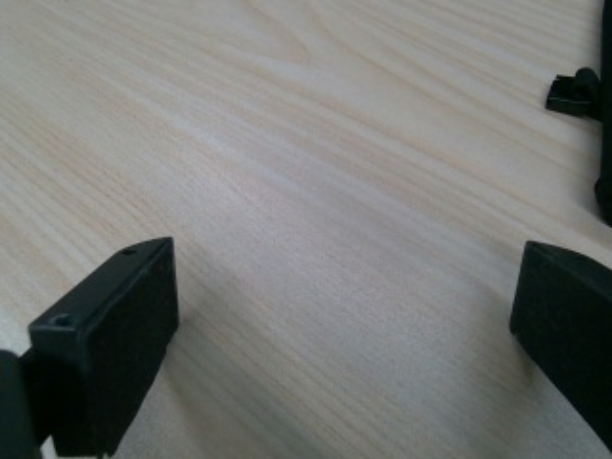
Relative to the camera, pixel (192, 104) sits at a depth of 13.8cm.
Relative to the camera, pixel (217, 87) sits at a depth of 14.2cm.
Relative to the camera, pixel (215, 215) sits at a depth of 11.9cm.
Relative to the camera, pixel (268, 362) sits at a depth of 10.0cm.
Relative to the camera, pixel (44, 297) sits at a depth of 10.7cm.
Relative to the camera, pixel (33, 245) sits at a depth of 11.4cm.
